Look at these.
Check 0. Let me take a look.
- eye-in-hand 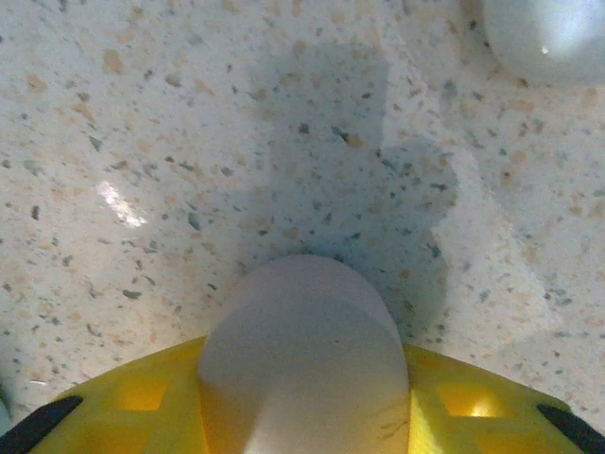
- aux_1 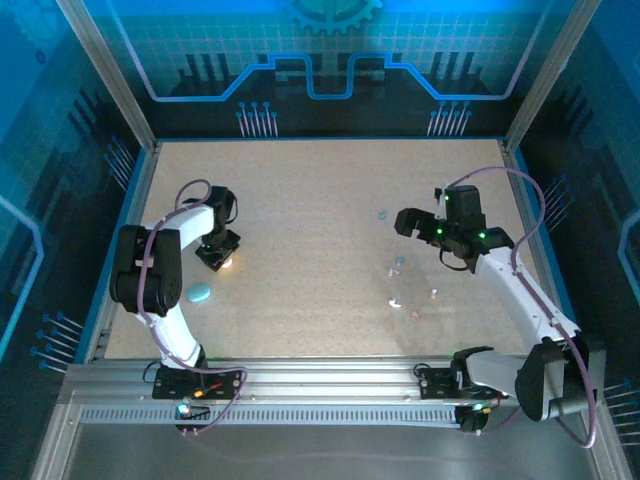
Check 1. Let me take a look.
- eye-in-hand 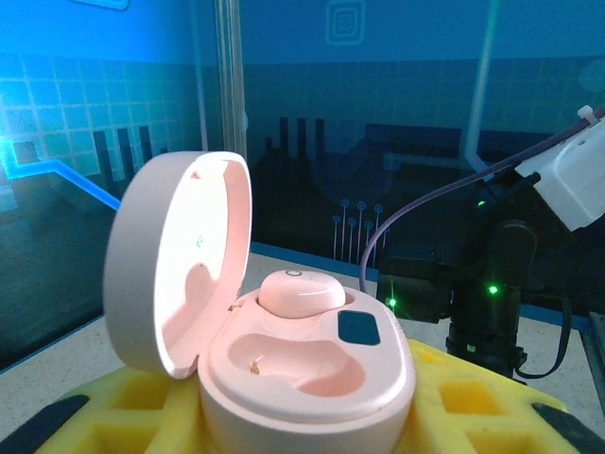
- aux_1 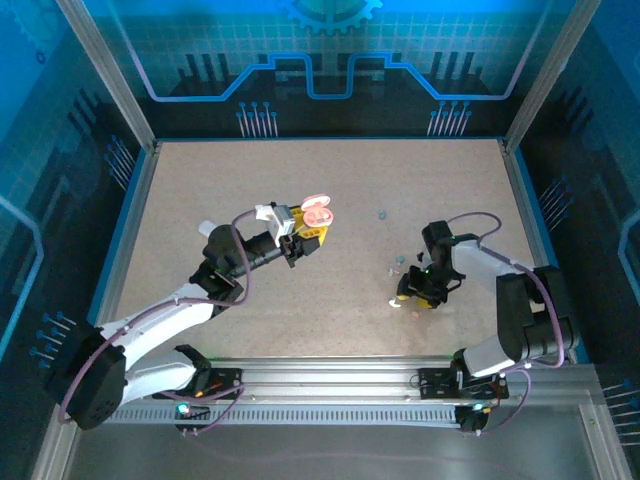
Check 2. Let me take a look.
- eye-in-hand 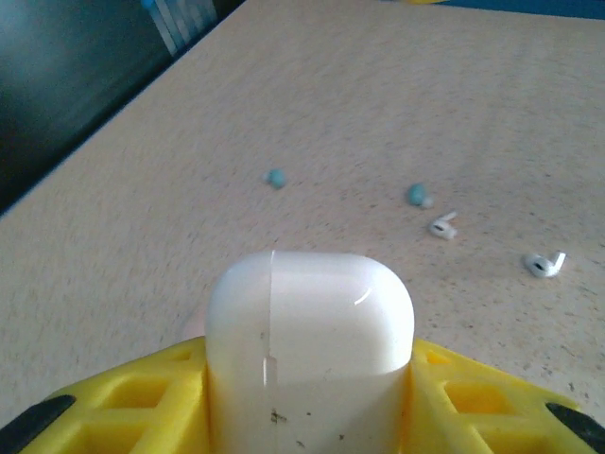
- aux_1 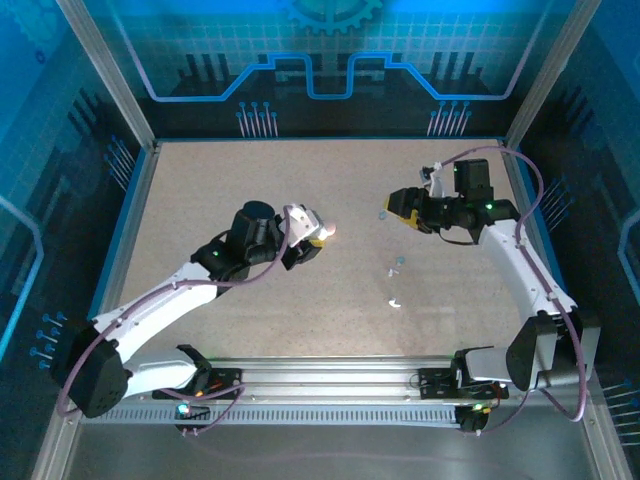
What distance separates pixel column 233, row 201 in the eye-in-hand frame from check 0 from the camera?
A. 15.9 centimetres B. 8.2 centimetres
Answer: B
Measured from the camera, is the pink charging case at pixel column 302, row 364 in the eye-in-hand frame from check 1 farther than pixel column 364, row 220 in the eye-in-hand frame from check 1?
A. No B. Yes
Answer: A
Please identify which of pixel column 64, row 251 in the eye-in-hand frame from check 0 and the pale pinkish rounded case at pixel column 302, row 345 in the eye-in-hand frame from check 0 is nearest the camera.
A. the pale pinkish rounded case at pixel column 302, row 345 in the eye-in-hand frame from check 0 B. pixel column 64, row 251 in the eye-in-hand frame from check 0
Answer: A
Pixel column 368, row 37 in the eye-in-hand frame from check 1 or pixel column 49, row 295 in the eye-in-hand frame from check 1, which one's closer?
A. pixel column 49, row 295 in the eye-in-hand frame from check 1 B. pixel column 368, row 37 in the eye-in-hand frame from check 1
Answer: A
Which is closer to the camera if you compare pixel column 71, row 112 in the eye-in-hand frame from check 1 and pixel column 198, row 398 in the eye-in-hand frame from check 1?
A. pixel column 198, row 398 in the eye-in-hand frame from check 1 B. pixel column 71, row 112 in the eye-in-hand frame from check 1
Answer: A
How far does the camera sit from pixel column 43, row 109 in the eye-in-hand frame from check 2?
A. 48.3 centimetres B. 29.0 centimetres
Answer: A
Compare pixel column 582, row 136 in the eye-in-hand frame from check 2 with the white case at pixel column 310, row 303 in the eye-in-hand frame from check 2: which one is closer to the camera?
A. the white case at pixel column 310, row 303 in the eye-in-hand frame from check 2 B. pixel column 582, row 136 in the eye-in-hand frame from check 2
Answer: A
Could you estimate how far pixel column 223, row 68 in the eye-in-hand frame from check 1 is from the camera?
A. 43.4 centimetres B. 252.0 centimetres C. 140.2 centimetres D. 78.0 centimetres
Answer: D
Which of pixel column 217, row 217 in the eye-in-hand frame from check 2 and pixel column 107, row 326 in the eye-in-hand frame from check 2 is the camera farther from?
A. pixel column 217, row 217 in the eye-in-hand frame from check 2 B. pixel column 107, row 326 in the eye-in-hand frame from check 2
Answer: A
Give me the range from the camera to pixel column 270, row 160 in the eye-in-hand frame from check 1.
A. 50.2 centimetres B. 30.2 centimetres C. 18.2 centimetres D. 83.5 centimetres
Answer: D
